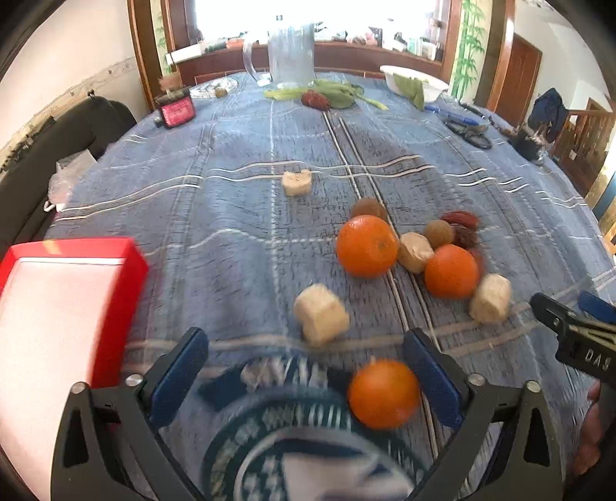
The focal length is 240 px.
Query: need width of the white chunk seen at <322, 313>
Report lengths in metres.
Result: 0.02 m
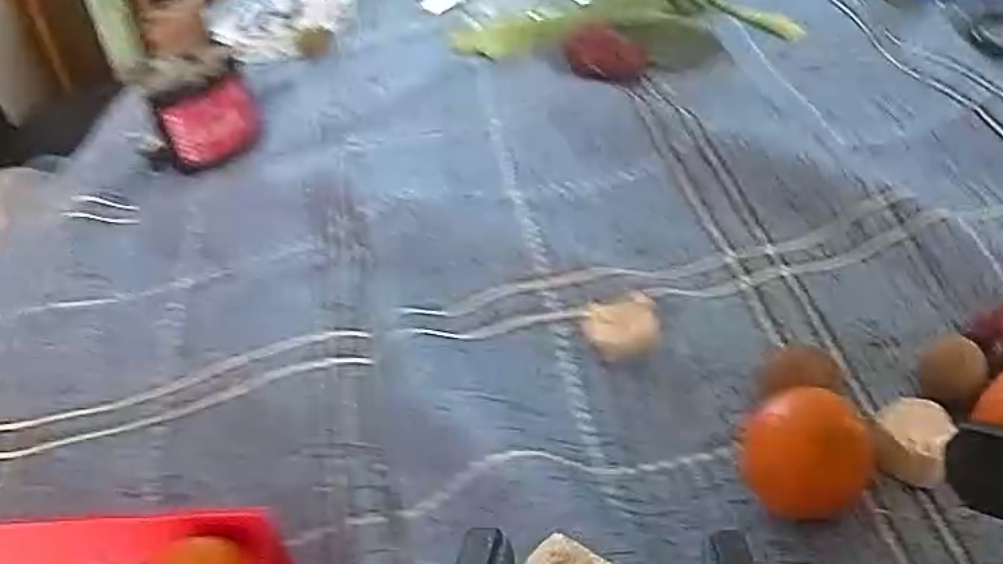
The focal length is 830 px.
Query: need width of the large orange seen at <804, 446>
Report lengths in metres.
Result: 0.03 m
